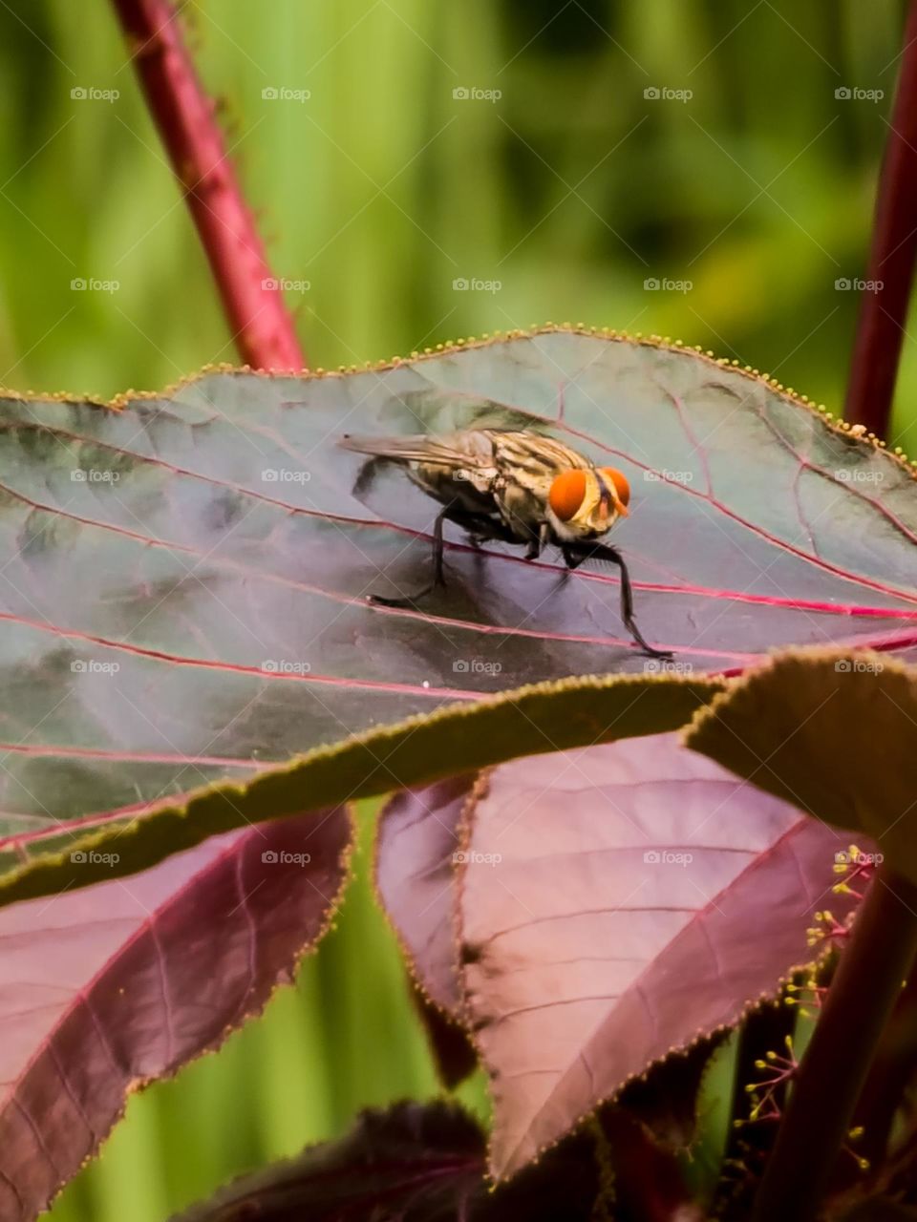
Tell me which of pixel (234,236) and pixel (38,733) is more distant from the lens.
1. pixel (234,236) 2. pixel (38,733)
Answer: 1.
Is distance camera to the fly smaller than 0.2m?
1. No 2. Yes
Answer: 2.
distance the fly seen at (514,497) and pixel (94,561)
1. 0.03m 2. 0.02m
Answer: 2.
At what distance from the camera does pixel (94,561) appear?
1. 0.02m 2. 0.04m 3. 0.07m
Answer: 3.
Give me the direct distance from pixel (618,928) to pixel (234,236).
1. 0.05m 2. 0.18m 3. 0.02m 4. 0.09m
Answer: 1.
